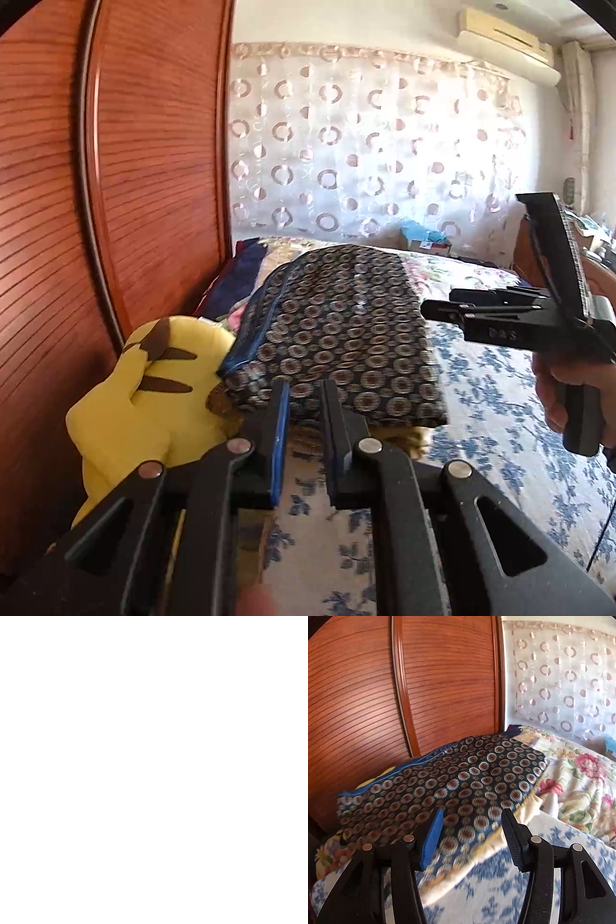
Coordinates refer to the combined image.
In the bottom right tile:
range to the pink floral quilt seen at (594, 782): 0.534 meters
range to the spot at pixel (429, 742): 0.768 meters
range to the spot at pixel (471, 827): 0.140 meters
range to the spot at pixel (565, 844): 0.137 meters
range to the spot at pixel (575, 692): 1.072 meters
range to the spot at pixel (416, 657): 0.509 meters
